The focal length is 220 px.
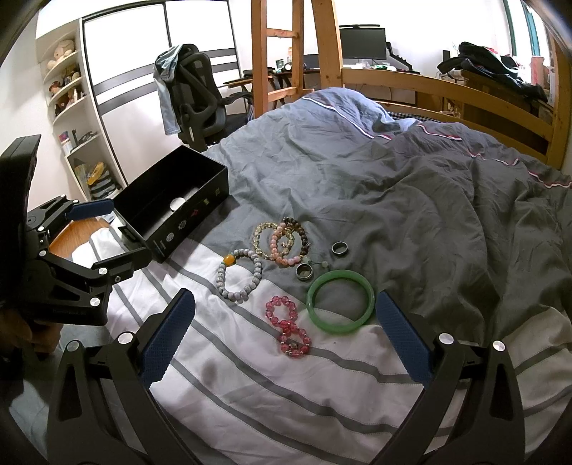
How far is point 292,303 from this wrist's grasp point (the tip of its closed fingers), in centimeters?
11.1

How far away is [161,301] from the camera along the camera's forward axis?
239 millimetres

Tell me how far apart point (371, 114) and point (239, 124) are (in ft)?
3.92

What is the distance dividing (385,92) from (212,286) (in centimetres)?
210.4

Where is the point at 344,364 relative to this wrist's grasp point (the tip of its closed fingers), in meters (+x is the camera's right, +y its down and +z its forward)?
(0.051, 0.084, 0.040)

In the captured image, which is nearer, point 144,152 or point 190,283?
point 190,283

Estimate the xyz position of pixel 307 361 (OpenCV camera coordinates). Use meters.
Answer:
(0.020, 0.122, 0.182)

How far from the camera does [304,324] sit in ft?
0.71

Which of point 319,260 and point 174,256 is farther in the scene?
point 174,256

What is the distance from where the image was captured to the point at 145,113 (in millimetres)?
1516

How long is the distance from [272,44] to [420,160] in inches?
94.07

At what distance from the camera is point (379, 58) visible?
1.28m

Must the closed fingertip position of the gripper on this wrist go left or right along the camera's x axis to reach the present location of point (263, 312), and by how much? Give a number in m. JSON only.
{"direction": "left", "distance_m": 0.026}

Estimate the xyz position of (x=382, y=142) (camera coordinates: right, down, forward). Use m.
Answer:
(0.213, -0.197, 0.429)

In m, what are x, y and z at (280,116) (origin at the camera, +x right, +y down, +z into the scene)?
(-0.014, -0.289, 0.503)

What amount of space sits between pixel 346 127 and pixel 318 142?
115mm

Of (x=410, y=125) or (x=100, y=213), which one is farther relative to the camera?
(x=410, y=125)

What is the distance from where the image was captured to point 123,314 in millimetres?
206

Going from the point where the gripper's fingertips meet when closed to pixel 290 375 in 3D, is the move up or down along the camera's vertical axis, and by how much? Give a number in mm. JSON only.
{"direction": "down", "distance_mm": 93}

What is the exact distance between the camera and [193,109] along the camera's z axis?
1269 millimetres

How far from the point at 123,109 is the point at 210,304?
206.4cm

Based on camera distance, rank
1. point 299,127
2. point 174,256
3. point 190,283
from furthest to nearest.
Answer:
point 299,127 > point 174,256 > point 190,283

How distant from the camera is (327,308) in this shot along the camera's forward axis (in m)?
0.22

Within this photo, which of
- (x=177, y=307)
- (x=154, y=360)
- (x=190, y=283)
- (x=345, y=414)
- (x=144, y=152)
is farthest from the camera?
(x=144, y=152)

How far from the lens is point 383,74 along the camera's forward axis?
2.115 ft

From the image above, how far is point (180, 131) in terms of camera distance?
1292 mm

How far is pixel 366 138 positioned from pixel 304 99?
21.6 cm
